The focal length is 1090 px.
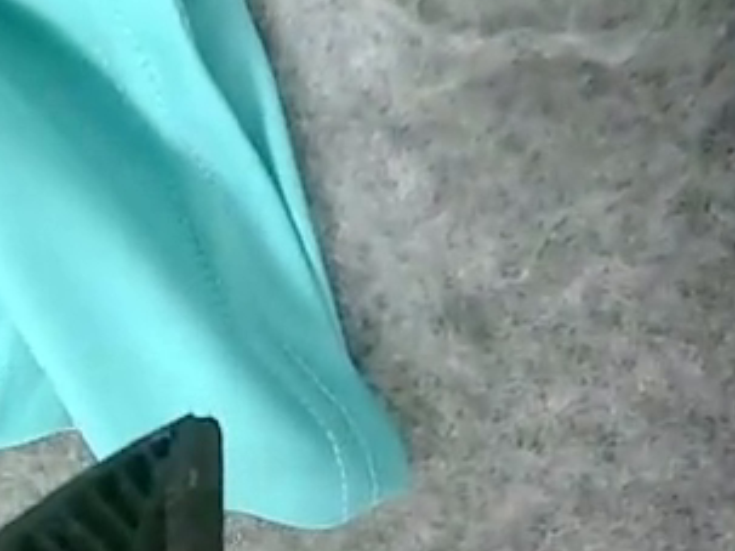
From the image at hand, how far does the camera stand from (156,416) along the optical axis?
175 mm

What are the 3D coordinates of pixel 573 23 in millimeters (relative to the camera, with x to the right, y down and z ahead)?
(34, -41, 182)

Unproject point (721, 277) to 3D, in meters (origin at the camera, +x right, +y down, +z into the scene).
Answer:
(0.063, 0.000, 0.199)

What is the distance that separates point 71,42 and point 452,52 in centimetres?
6.2

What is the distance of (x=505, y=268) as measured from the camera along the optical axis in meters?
0.195

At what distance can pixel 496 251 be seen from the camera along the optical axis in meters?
0.193

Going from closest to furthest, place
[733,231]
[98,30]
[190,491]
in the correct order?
[190,491] → [98,30] → [733,231]

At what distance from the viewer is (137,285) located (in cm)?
17.0

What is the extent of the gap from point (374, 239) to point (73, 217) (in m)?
0.053

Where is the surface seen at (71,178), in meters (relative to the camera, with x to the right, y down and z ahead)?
(-0.045, -0.015, 0.165)

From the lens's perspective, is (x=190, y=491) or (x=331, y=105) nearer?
(x=190, y=491)

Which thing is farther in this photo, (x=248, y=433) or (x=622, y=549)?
(x=622, y=549)

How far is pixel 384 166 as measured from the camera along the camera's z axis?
0.612 feet

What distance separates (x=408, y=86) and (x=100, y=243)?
5.7cm

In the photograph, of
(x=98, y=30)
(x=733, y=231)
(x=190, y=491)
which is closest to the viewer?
(x=190, y=491)

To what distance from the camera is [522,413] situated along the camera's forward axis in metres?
0.205

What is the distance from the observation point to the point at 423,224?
0.191 metres

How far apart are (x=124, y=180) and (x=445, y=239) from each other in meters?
0.057

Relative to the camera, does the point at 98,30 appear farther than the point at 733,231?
No

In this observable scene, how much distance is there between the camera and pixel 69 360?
0.560 ft

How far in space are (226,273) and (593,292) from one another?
6.6cm

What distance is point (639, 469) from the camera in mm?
211

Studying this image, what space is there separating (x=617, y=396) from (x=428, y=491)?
3.9 cm
